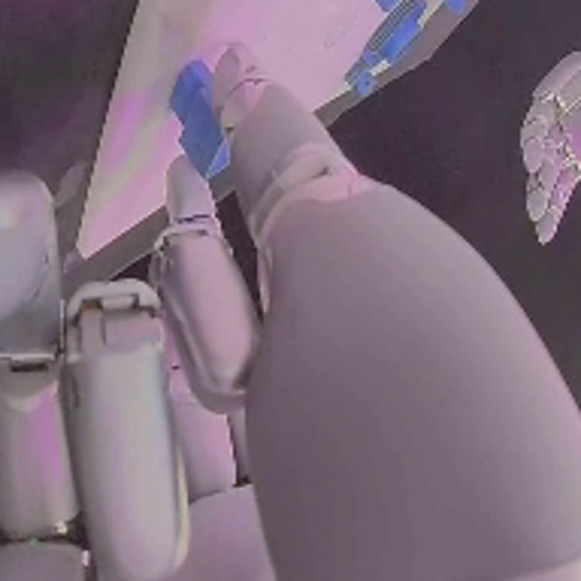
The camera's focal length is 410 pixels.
What depth would a depth sensor at the camera report for the spot at 46,170?
=> 4.4 in
how far past the spot at 134,116 is the spot at 576,370, depth-wise
=> 36.1 in
depth from camera for the spot at 385,143
=> 41.9 in
Distance of the spot at 567,313 from the lens?
=> 39.8 in
How far away does the spot at 394,37 sit from the point where this was shot?
=> 10.0 in
How far does the camera sit from the spot at 264,7?
=> 4.2 in
